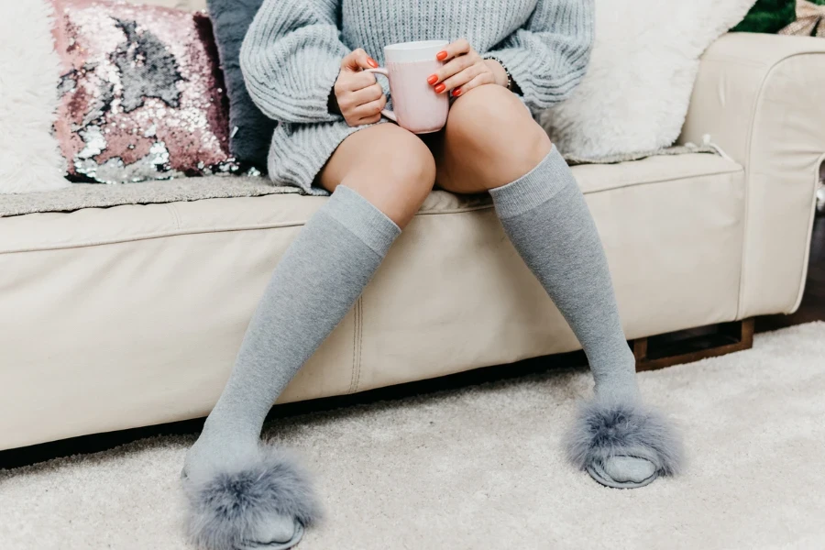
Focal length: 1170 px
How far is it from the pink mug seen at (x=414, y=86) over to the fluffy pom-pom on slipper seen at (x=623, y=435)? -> 0.47 meters.
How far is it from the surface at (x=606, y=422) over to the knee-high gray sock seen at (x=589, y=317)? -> 0.13 meters.
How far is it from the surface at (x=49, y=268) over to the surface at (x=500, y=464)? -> 0.57 meters.
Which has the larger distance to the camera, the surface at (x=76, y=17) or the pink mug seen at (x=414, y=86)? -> The surface at (x=76, y=17).
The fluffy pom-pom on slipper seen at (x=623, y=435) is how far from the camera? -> 1.37 meters.
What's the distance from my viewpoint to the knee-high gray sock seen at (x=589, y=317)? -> 1.41 meters.
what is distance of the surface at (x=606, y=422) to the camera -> 1.39 meters.
